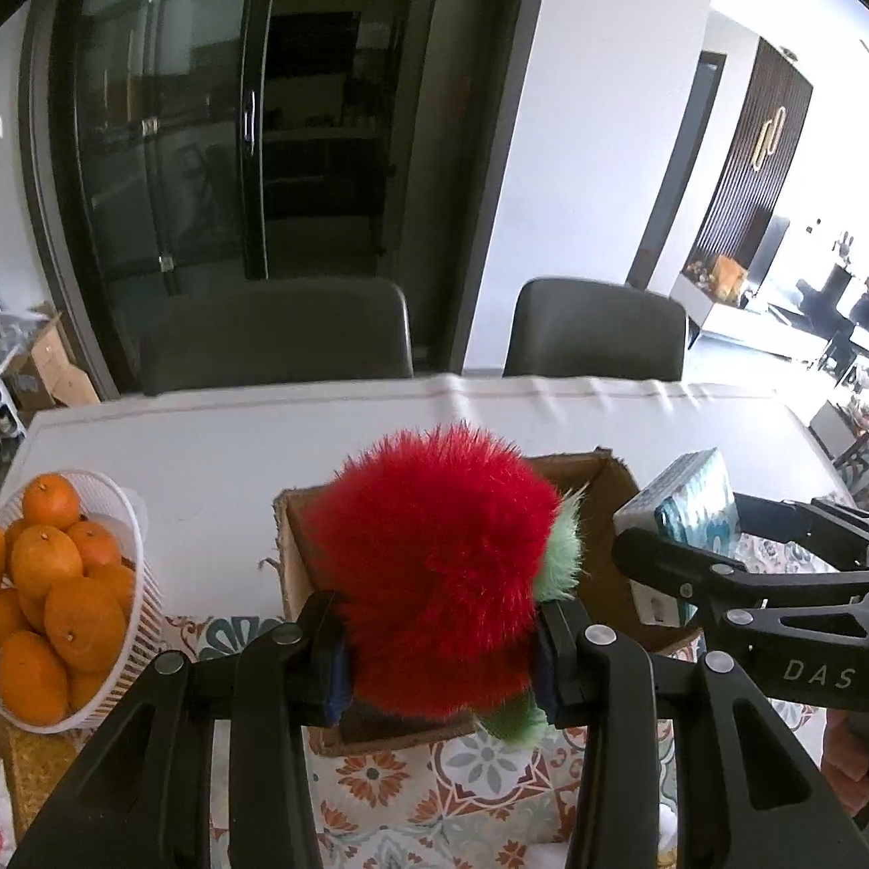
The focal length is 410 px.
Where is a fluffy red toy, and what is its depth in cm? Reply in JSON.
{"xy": [430, 529], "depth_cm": 8.2}
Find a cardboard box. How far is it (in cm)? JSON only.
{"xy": [363, 731], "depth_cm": 25.9}
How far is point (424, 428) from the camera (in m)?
0.49
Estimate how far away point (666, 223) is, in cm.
231.5
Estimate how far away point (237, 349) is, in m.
0.47
